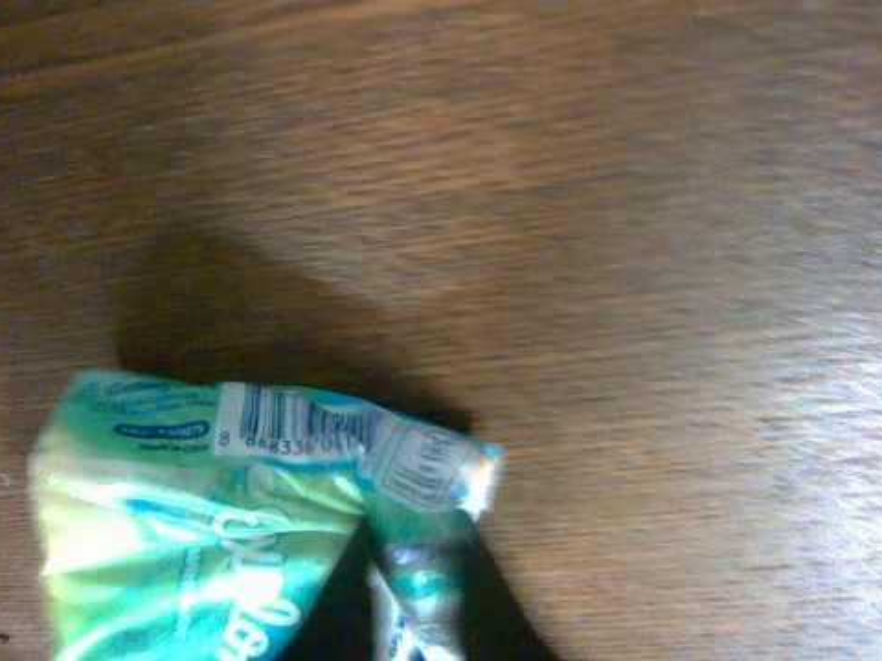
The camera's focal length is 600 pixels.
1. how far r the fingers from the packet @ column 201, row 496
roughly 3.4 cm
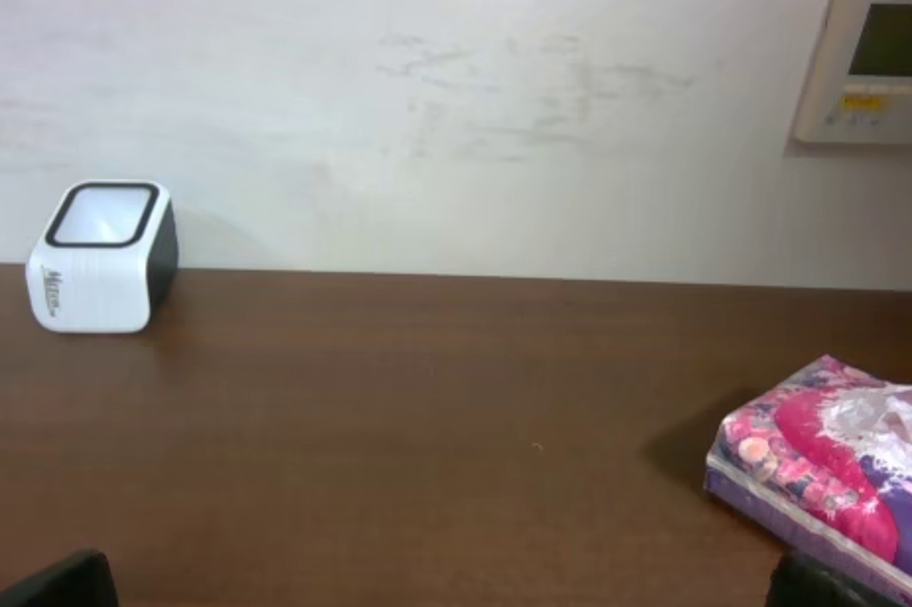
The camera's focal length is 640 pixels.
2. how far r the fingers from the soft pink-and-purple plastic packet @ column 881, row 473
roughly 28.8 cm
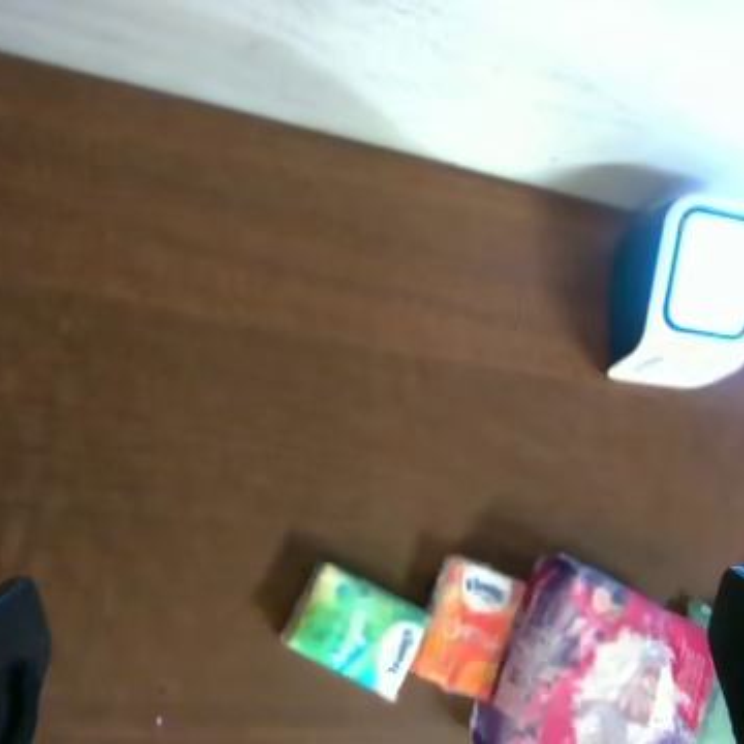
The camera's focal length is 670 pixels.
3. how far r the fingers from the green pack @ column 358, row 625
roughly 31.9 cm
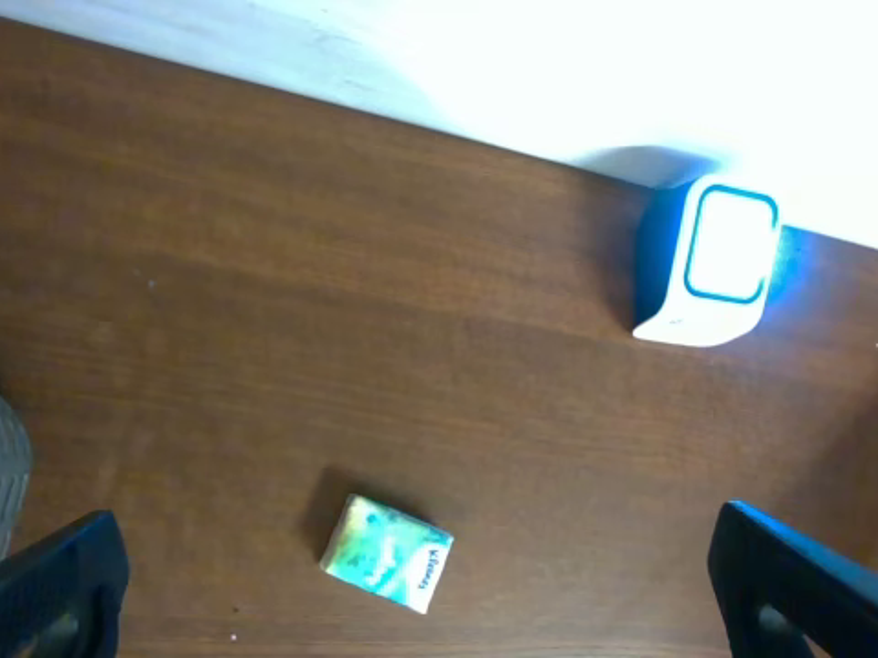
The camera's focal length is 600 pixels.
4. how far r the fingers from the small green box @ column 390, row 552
roughly 31.5 cm
